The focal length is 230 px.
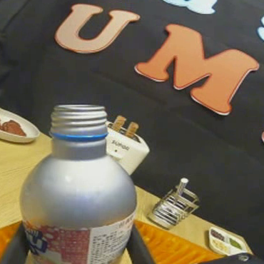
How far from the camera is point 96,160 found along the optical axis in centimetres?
10.9

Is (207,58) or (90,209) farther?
(207,58)

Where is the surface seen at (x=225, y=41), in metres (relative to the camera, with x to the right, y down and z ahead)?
(0.350, -0.360, 0.729)

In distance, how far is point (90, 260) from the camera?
0.104 metres

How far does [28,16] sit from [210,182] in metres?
0.999

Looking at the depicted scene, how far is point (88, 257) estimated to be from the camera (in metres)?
0.102

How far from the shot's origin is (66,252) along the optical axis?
98 millimetres

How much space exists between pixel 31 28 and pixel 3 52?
0.162m

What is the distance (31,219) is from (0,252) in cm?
2.8

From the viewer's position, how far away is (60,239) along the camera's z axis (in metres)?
0.095

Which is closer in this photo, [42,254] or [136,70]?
[42,254]

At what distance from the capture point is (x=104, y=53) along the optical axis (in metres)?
0.790

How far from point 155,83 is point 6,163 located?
554 mm

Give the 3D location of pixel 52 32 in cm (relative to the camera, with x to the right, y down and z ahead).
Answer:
(-29.1, -46.3, 81.8)

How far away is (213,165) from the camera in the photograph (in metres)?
0.752

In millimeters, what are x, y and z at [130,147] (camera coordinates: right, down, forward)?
(-1, 36, 490)

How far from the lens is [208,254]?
0.326ft

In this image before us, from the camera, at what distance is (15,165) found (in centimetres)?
40.1

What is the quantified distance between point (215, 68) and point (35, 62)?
0.670 metres

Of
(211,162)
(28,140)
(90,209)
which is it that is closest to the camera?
(90,209)

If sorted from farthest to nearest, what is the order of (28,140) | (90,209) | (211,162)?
(211,162)
(28,140)
(90,209)

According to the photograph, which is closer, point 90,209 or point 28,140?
point 90,209

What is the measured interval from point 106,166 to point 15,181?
30.4cm
